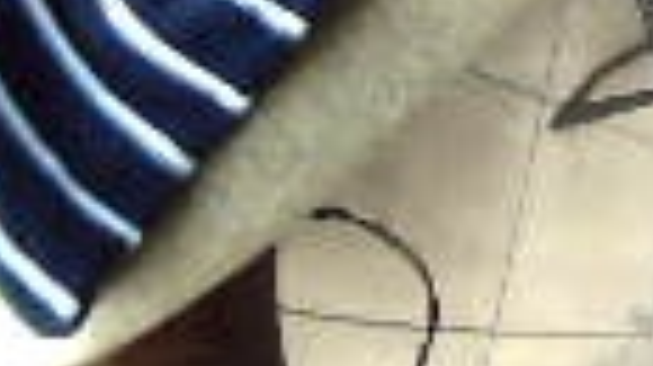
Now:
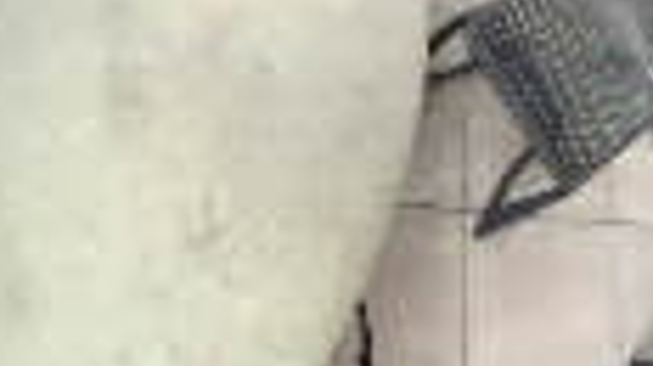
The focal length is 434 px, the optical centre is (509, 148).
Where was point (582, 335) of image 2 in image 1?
[628, 261]
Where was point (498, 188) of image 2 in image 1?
[583, 84]
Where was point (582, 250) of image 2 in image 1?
[648, 174]
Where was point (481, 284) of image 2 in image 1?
[543, 180]
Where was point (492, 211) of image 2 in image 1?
[573, 105]
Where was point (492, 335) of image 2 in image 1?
[543, 234]
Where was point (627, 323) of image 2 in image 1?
out of view
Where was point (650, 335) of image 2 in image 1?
out of view
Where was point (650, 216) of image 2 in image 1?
out of view
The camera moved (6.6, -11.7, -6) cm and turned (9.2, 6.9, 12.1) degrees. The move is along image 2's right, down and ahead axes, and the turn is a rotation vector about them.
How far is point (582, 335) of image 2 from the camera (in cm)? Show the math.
Match in image 1: (628, 261)
Lens distortion: too large to triangulate
Estimated depth ≈ 125.7 cm
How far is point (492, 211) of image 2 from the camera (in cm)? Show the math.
Match in image 1: (573, 105)
Lens distortion: small
Corrected for the turn = (573, 105) rotated by (-9.2, -6.9, -12.1) degrees = (517, 168)
Parallax in y = 168 - 211 = -43 px
Pixels from centre = 168 - 148 = 20 px
Depth = (focal length · move down - pixels from centre · move ahead) / parallax = (434 · (-11.7) - 20 · (-6)) / (-43) = (-5077.8 - (-120)) / (-43) = -4957.8 / (-43) = 115.3 cm
